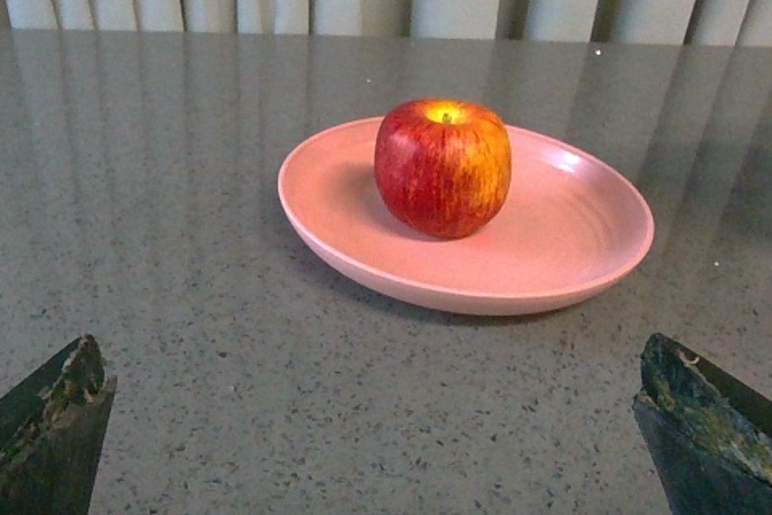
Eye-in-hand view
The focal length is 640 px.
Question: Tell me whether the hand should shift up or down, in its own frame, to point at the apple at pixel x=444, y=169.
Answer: down

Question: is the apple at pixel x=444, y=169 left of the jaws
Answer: No

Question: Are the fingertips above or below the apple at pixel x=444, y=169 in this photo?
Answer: Below

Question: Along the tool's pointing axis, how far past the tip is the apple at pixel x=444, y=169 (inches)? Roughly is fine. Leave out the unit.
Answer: 8

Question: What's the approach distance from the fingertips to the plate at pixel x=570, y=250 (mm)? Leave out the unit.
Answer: 199

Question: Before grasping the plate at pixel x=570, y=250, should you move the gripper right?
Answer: Yes

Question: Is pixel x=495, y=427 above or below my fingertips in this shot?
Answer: Below

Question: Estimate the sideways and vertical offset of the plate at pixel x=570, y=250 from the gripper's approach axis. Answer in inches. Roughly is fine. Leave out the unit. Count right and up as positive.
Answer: (5, -5)

